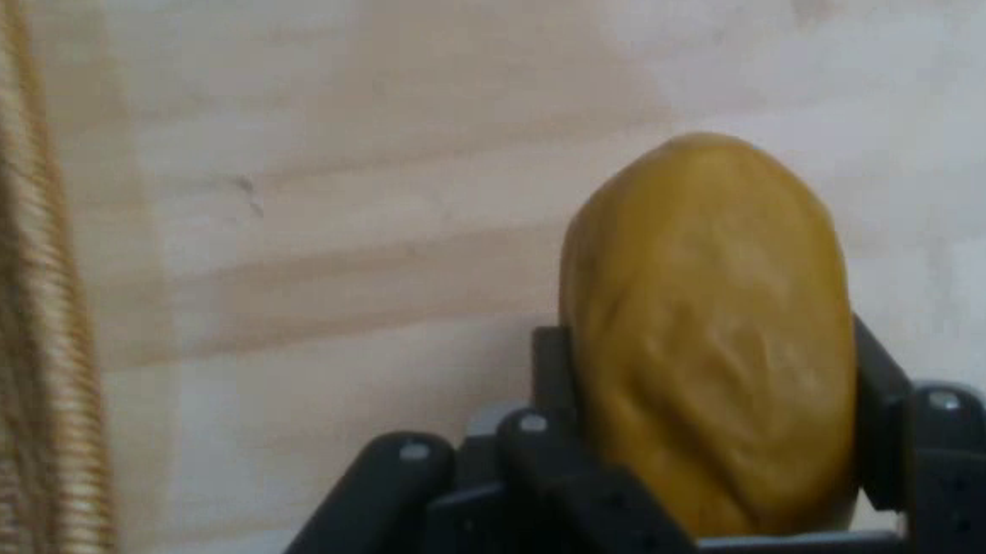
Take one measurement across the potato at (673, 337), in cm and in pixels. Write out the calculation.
Real span ≈ 4.4 cm
Edges: (571, 342), (856, 330)
Span in pixels = √((856 - 571)² + (342 - 330)²) = 285 px
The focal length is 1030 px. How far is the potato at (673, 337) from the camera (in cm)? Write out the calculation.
Depth = focal length × real span / span in pixels = 1030 × 4.4 / 285 = 15.9 cm
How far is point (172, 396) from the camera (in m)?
0.278
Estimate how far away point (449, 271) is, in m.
0.289
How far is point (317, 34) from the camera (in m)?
0.314
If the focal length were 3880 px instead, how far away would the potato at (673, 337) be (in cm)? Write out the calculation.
Depth = focal length × real span / span in pixels = 3880 × 4.4 / 285 = 59.9 cm
